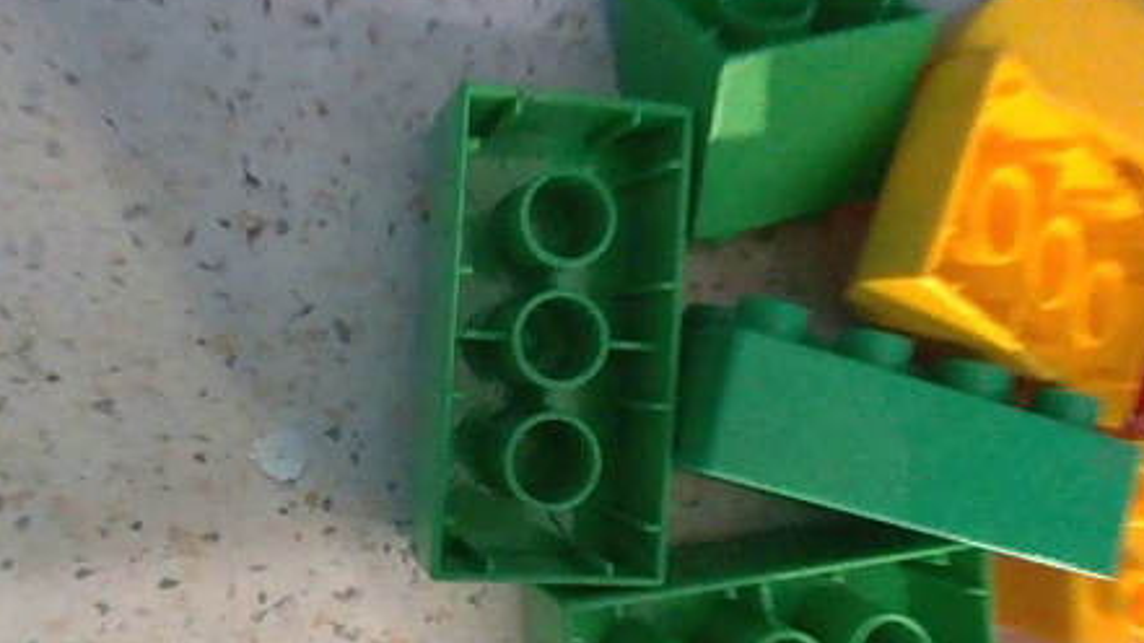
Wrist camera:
The distance of the small green brick seen at [844, 429] from the yellow lego seen at [1018, 247] is about 3.6 centimeters.
The depth of the small green brick seen at [844, 429] is 12.8 centimeters.
Looking through the camera, the yellow lego seen at [1018, 247] is about 13.5 centimeters away.
The small green brick seen at [844, 429] is roughly 2.0 centimeters across.
